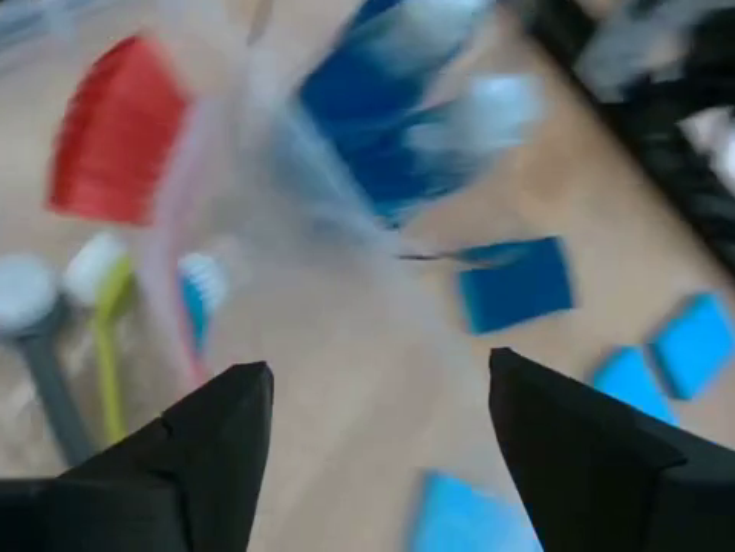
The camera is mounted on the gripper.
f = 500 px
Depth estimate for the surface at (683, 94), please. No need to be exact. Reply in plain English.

From where the picture was taken, the surface at (683, 94) is about 45 centimetres away.

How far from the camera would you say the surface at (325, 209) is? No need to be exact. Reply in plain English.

Seen from the camera, the surface at (325, 209) lies at a depth of 34 centimetres.

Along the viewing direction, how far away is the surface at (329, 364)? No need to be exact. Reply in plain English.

From the viewpoint of this photo, the surface at (329, 364) is 32 centimetres away.

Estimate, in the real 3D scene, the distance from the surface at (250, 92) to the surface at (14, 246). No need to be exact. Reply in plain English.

The vector from the surface at (250, 92) to the surface at (14, 246) has a length of 17 centimetres.

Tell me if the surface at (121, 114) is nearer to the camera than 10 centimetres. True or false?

False

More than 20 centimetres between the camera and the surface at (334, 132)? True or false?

True

